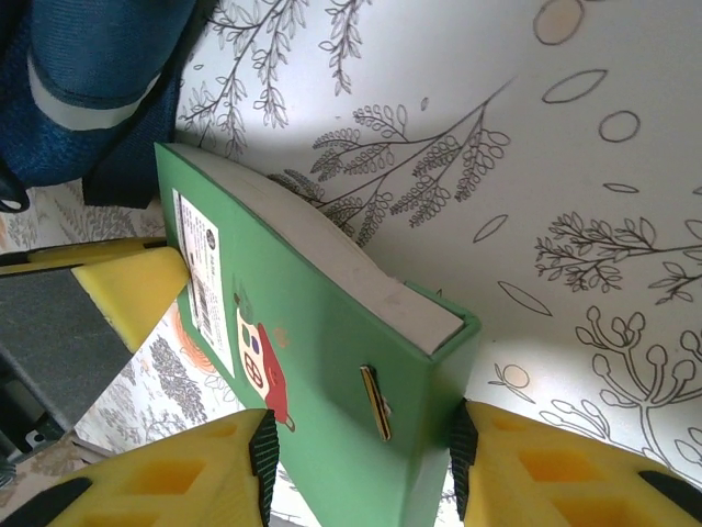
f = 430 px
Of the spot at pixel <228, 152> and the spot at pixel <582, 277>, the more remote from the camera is the spot at pixel <228, 152>.
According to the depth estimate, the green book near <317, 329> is 3.8 inches from the camera.
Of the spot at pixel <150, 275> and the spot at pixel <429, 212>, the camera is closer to the spot at pixel <429, 212>.
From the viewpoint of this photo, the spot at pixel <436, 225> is 4.3 inches away.
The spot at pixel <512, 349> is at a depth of 4.3 inches.
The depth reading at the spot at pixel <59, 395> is 5.6 inches.
